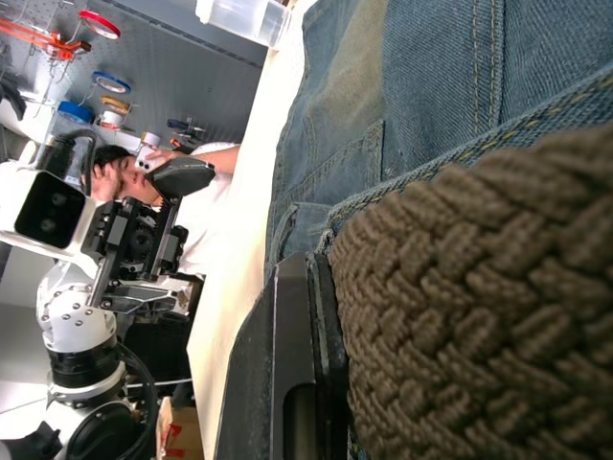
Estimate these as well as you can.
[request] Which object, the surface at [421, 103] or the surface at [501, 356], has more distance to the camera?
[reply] The surface at [421, 103]
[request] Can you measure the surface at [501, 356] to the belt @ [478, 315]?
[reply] 0.2 inches
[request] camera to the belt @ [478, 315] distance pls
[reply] 1.9 inches
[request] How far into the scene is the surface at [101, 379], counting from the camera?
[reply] 12.9 inches
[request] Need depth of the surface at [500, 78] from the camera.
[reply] 5.0 inches
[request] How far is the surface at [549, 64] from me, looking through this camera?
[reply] 4.3 inches
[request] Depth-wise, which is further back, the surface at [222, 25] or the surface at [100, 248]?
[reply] The surface at [222, 25]
